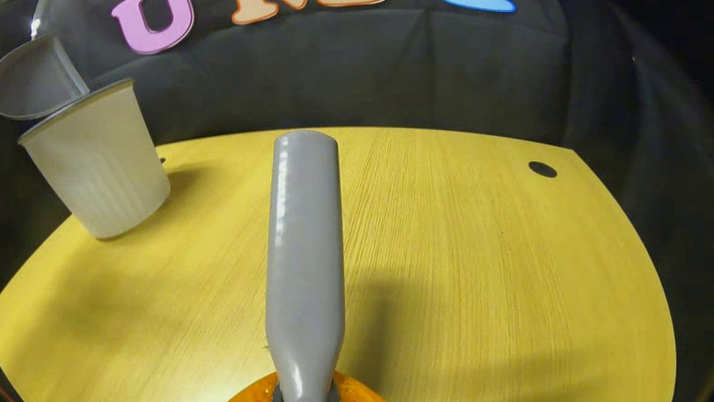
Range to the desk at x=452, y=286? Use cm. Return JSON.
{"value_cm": 21}
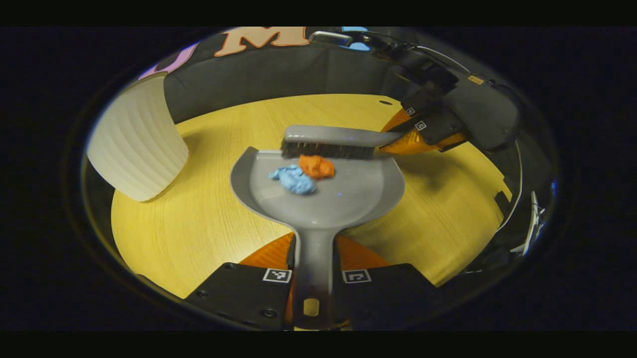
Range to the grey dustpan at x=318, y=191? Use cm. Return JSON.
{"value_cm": 20}
